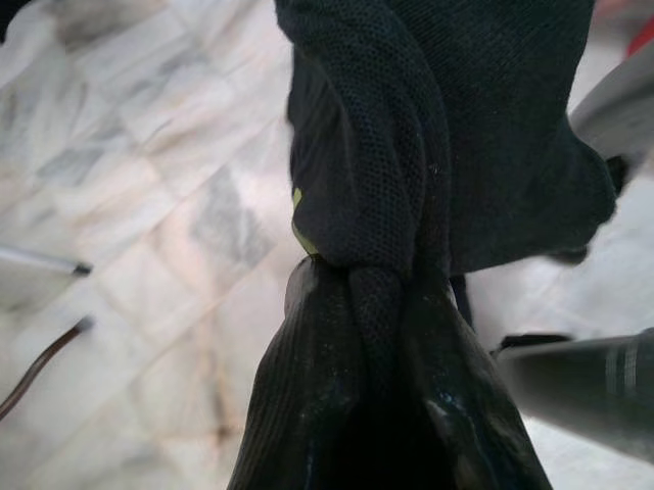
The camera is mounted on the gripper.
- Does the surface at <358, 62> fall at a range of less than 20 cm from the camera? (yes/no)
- Yes.
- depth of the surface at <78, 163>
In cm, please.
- 103.2 cm.
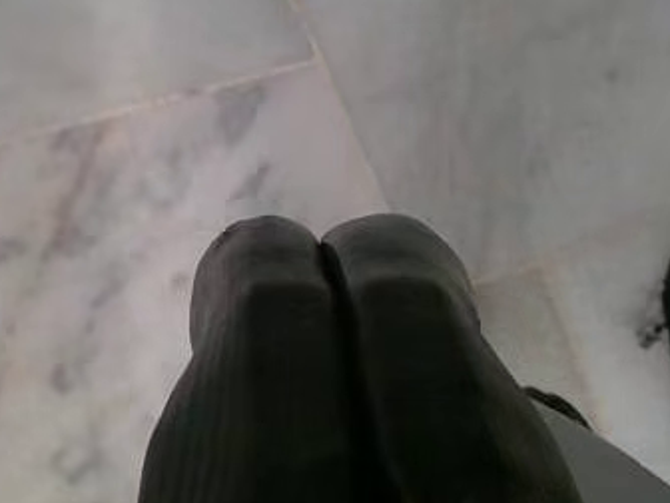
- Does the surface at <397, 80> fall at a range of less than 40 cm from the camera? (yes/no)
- No.
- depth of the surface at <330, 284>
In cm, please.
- 7.7 cm.
